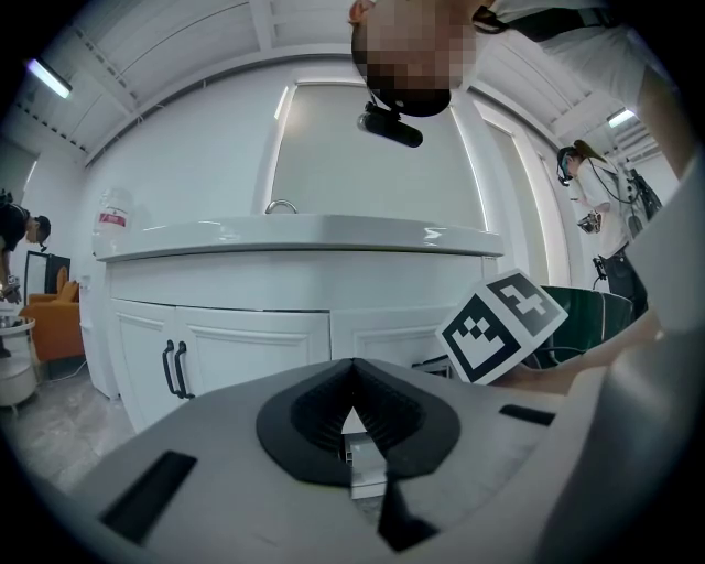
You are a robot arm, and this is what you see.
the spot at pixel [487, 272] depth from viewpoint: 26.5 centimeters
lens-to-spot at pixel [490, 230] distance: 98.3 centimeters
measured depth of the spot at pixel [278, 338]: 22.7 centimeters
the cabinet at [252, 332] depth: 22.3 centimeters
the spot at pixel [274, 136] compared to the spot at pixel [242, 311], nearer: the spot at pixel [242, 311]
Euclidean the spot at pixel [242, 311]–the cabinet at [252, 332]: 3.5 centimeters
